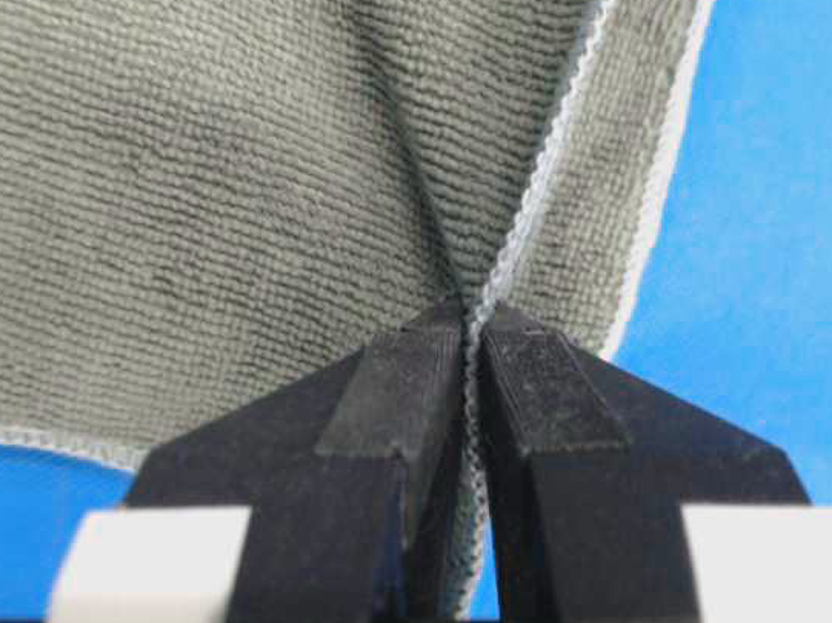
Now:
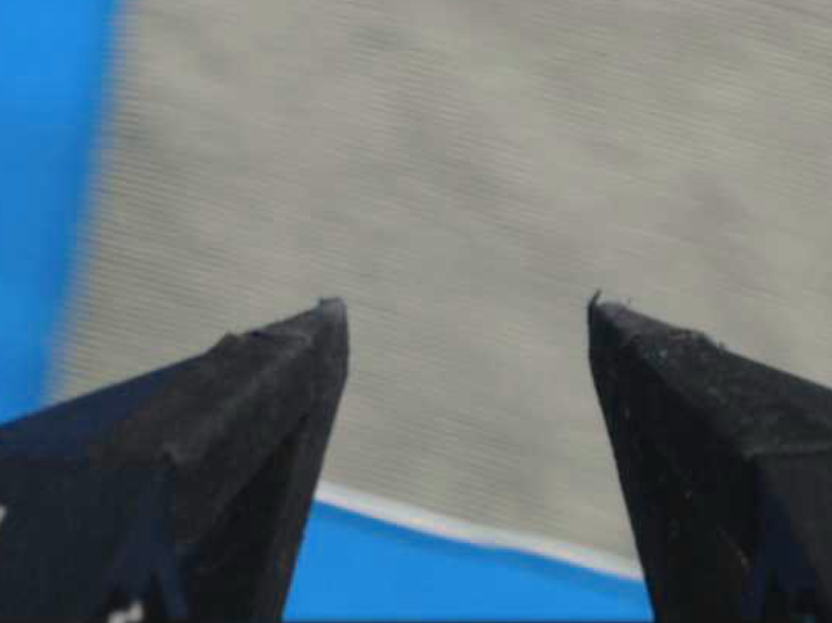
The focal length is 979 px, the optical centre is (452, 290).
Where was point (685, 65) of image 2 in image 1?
out of view
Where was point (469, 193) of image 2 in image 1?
out of view
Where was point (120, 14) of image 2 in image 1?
out of view
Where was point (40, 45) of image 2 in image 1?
out of view
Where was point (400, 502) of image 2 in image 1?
out of view
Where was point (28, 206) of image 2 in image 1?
out of view
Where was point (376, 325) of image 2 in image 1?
out of view
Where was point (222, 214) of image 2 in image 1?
out of view
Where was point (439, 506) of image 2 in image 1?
out of view
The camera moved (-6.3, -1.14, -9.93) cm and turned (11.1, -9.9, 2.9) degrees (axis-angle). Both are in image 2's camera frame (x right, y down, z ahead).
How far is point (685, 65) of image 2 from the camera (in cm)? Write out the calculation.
Match in image 1: out of view, so can't triangulate
Depth by eye ≈ 27.1 cm
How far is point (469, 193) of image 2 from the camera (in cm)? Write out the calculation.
Match in image 1: out of view, so can't triangulate
Depth by eye ≈ 26.7 cm
